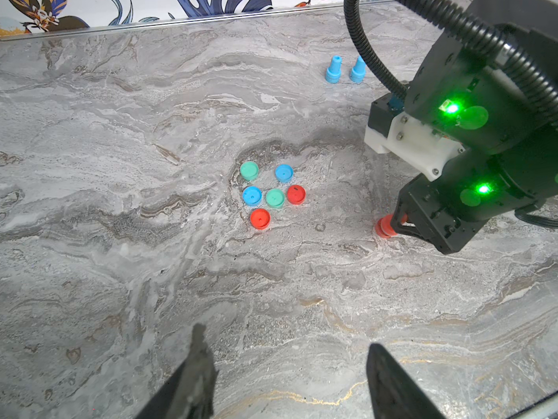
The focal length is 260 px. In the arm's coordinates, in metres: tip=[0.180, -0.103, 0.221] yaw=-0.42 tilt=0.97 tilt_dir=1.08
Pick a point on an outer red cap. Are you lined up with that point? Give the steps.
Outer red cap: at (260, 219)
Where the gripper would land if lowered straight down: (270, 362)
Offset right in the image ≈ -0.018 m
Offset up in the image ≈ 0.156 m
Image right, in the arm's axes = (cos(yaw), sin(yaw)) = (cos(-0.42), sin(-0.42)) = (0.913, -0.408)
Image up, in the arm's axes = (-sin(yaw), cos(yaw)) = (0.408, 0.913)
Move = offset right · image right + offset up · image up = -0.018 · (0.913, -0.408) + 0.156 · (0.408, 0.913) = (0.047, 0.150) m
New position = tip + move = (0.180, -0.103) + (0.047, 0.150) = (0.227, 0.047) m
Distance to move = √(0.047² + 0.150²) = 0.157 m
Lined up (within 0.02 m)? 0.157 ≥ 0.02, so no
